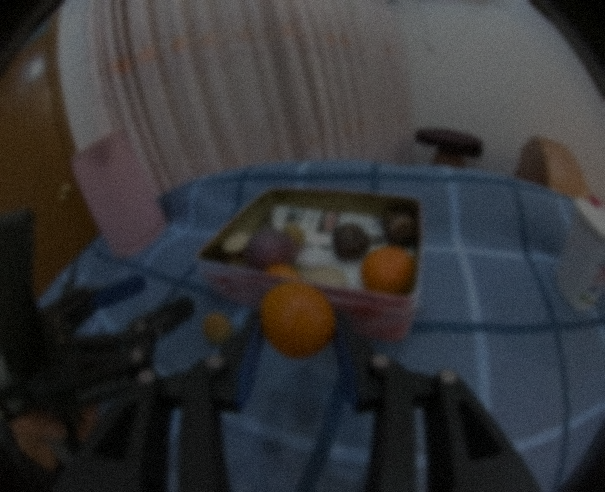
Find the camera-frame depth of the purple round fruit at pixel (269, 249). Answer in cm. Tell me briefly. Roughly 20.9 cm from the viewpoint.
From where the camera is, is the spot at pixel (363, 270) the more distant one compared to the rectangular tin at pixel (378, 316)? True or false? true
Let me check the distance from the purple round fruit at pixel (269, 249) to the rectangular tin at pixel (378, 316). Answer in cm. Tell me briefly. I get 11.2 cm.
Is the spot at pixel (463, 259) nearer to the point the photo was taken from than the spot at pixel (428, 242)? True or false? true
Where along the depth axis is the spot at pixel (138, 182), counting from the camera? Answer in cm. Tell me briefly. The depth is 34.2 cm.
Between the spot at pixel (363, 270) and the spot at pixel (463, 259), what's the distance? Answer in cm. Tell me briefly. Just about 12.6 cm.
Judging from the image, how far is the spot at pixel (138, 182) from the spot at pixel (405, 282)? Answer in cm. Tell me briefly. Around 44.7 cm, point to point.
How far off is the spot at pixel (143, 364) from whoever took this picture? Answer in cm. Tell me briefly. That's 8.8 cm.
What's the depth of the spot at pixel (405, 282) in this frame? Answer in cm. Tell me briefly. 16.5 cm or so.
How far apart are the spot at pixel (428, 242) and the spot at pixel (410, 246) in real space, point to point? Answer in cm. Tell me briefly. approx 3.1 cm
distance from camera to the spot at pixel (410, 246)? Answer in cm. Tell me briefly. That's 22.7 cm.
